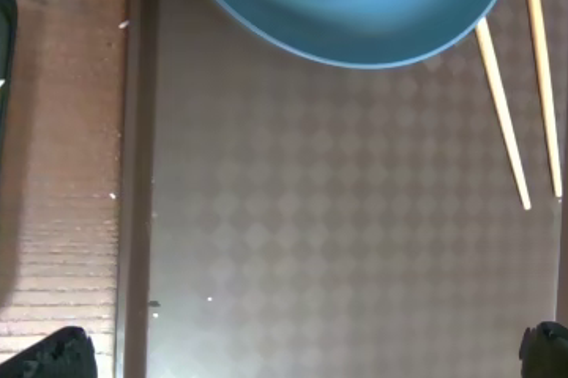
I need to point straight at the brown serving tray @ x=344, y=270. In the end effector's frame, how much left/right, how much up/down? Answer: 23 millimeters right, then 110 millimeters down.
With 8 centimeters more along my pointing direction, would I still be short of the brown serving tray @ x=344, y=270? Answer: Yes.
